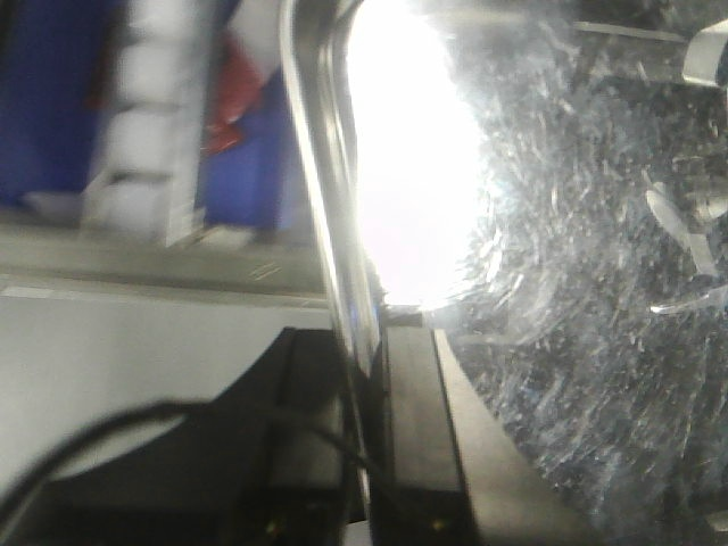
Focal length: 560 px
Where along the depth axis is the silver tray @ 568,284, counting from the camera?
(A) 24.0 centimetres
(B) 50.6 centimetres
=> (A) 24.0 centimetres
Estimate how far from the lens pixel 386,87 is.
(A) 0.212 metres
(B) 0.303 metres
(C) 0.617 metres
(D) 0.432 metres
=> (A) 0.212 metres
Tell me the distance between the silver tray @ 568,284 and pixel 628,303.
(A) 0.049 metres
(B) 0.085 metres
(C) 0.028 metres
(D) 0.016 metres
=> (C) 0.028 metres
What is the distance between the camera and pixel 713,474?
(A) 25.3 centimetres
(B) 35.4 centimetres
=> (A) 25.3 centimetres
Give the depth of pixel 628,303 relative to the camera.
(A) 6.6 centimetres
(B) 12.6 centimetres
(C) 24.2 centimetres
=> (C) 24.2 centimetres
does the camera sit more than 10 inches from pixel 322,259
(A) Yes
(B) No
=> (B) No
